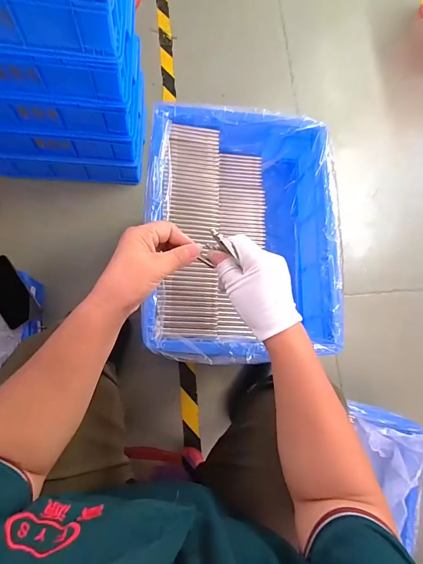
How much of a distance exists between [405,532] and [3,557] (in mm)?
870

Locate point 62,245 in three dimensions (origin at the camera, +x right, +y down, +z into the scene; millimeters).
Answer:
(-409, -99, 871)

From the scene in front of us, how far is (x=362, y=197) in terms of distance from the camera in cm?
105.3

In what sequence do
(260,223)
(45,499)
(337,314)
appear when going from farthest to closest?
(260,223), (337,314), (45,499)

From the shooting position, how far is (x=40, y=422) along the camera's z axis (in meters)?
0.305

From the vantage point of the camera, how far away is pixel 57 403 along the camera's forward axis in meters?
0.314

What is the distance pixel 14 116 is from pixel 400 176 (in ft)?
3.557

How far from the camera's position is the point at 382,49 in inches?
47.75

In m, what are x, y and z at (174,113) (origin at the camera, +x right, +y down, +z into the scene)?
(-0.063, -0.284, 0.541)

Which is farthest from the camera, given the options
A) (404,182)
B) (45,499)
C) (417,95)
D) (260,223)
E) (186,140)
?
(417,95)

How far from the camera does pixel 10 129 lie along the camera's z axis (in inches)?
28.19

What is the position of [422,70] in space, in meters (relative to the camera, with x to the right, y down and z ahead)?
(0.762, -0.761, 1.170)

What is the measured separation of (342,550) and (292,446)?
100 mm

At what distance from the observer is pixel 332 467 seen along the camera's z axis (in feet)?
1.094

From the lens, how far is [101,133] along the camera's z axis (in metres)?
0.739

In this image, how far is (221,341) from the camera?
471 mm

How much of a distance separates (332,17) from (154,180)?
1.265 meters

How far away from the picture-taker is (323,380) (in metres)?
0.349

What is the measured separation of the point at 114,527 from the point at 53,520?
4.7 centimetres

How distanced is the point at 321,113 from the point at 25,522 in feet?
4.405

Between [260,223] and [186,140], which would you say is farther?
[260,223]

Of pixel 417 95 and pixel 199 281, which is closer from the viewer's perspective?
pixel 199 281

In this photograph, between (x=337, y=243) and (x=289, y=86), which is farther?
(x=289, y=86)
